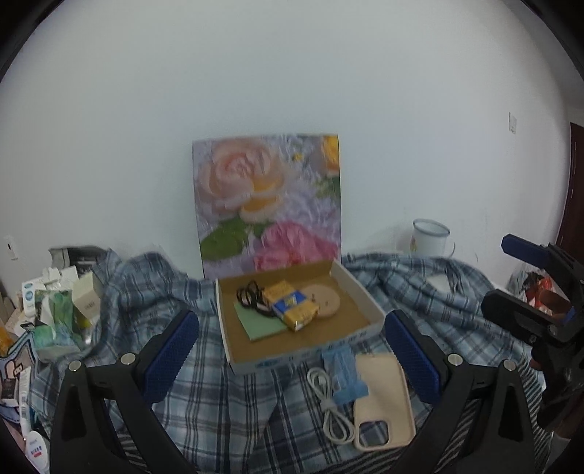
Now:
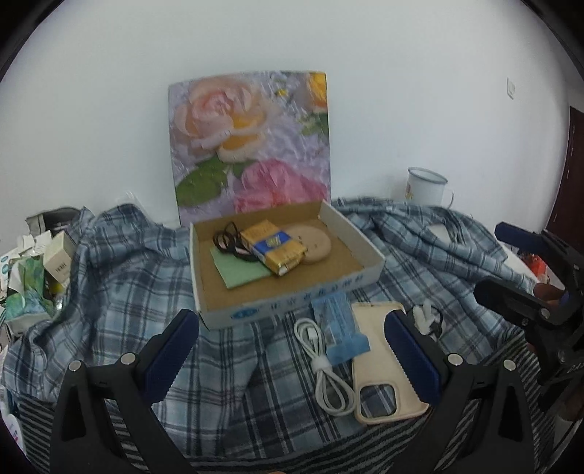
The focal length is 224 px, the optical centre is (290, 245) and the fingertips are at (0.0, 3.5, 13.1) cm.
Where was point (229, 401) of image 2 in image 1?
[253, 433]
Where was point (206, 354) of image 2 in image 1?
[234, 395]
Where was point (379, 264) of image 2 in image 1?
[381, 321]
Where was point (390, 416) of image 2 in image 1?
[383, 445]
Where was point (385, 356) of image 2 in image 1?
[381, 399]
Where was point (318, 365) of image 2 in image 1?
[326, 405]
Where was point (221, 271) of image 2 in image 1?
[244, 324]
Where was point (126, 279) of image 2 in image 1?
[156, 324]
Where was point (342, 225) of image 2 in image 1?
[351, 284]
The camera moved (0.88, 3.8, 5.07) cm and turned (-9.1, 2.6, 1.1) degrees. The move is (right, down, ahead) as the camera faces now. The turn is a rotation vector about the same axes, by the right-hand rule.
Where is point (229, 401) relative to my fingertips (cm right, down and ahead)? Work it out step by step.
Same point in image 1: (253, 433)
Lens distortion: too large to triangulate
Estimated depth: about 16.0 cm
Right of the camera: about -5.5 cm
Down from the camera: about 14.1 cm
From the fingertips = (right, down, depth) - fingertips = (-5.5, 14.1, 16.0) - (0.0, 3.5, 13.1) = (-5.5, 10.6, 2.9) cm
Between the fingers? no
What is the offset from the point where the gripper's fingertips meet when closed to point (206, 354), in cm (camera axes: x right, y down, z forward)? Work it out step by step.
Same point in image 1: (234, 395)
Lens distortion: noticeable, but triangulation still works here
Corrected for the turn = (234, 395) rotated by (9.1, -2.6, -1.1) degrees = (231, 350)
Shift in x = 231 - 206 = 25 px
Pixels from centre = 231 - 290 = -59 px
Depth = (focal length * move right - pixels from centre * move ahead) / shift = (224 * 0.88 - (-59) * 5.07) / 25 = (197.12 - (-299.13)) / 25 = 496.25 / 25 = 19.9 cm
Right of the camera: about -8.6 cm
Down from the camera: about 11.3 cm
From the fingertips = (right, down, depth) - fingertips = (-8.6, 11.3, 19.9) - (0.0, 3.5, 13.1) = (-8.6, 7.8, 6.8) cm
Between the fingers? no
